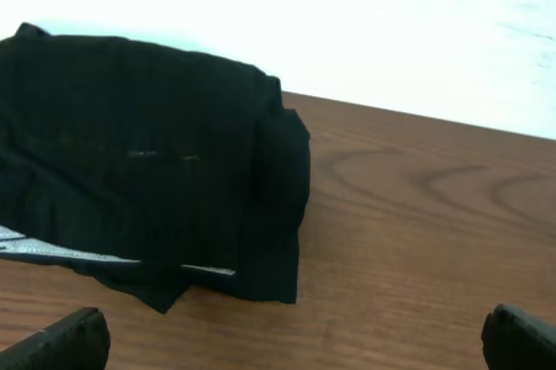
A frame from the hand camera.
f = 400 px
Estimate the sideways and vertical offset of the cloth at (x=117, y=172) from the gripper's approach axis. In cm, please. 15.7 cm to the left, 7.0 cm down
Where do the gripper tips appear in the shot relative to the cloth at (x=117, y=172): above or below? below
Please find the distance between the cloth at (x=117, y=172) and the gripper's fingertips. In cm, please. roughly 30.0 cm
